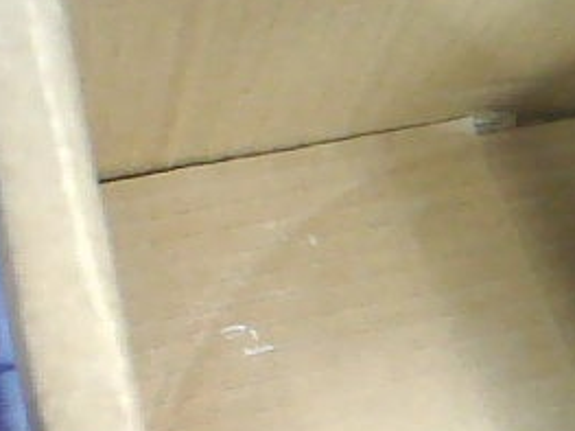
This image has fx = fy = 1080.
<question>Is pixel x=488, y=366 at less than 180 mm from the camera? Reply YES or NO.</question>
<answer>NO</answer>
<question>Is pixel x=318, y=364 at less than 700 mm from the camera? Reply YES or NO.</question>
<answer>YES</answer>
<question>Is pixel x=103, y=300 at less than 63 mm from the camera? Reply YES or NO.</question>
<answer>NO</answer>
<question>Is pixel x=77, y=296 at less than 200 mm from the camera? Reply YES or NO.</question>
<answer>YES</answer>
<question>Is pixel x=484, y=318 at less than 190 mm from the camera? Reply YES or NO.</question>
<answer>NO</answer>
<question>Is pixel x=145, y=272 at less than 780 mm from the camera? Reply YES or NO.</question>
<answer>YES</answer>
